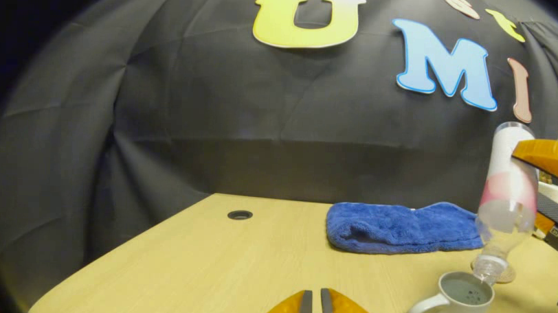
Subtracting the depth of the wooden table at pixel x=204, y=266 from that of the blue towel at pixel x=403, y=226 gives 7.3 cm.
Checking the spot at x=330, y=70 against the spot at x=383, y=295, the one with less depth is the spot at x=383, y=295.
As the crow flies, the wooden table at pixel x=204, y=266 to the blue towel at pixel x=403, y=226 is 36.6 cm.
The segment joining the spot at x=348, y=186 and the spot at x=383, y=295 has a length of 40.0 cm.
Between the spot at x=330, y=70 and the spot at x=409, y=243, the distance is 53.2 cm.
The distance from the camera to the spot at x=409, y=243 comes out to 31.1 cm.
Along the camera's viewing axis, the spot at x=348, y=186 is 58.1 cm out.
